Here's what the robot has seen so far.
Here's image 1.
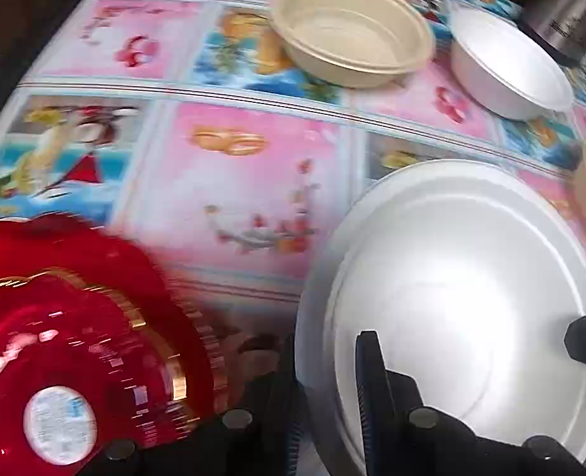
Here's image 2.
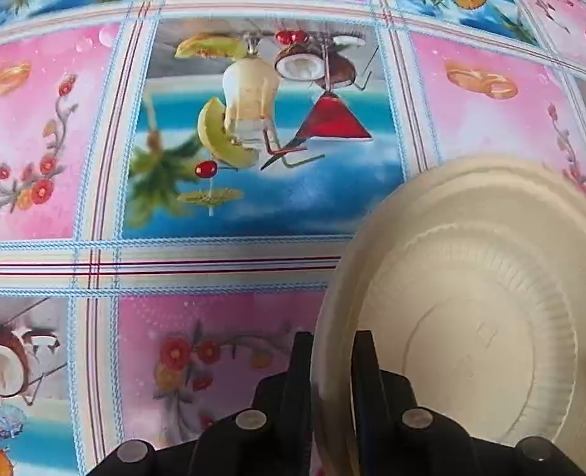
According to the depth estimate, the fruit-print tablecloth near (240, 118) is 172 millimetres from the camera.
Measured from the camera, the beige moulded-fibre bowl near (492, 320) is 142 millimetres away.
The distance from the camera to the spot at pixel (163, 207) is 155 millimetres.
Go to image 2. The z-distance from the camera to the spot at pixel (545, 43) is 234 millimetres.
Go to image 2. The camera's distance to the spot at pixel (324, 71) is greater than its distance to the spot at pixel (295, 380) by 95 millimetres.
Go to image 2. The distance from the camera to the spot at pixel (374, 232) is 115 millimetres.
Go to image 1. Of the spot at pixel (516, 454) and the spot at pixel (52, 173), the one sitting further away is the spot at pixel (52, 173).
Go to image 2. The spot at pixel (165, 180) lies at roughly 158 millimetres from the camera.
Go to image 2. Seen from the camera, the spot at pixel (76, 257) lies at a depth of 143 millimetres.
